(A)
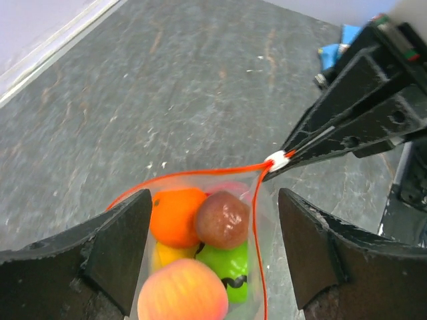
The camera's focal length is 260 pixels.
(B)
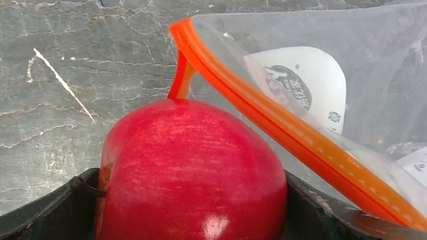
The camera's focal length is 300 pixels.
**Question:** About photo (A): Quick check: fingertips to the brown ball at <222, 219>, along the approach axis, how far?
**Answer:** Roughly 35 millimeters.

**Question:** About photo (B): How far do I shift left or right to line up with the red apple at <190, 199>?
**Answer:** Just about 2 millimeters right.

